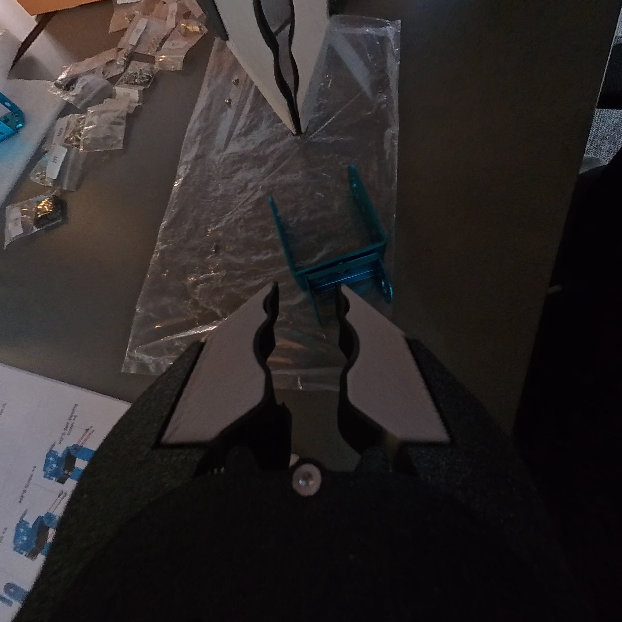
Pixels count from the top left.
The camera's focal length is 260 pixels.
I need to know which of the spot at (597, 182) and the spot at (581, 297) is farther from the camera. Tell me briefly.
the spot at (597, 182)
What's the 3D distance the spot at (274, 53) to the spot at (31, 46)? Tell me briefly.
I get 15.7 in.
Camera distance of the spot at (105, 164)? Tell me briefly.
Its depth is about 9.3 in.
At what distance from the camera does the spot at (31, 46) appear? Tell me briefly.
Looks like 12.5 in.
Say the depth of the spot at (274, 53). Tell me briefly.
Its depth is about 6.0 in.
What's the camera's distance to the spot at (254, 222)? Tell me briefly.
Roughly 7.5 in.
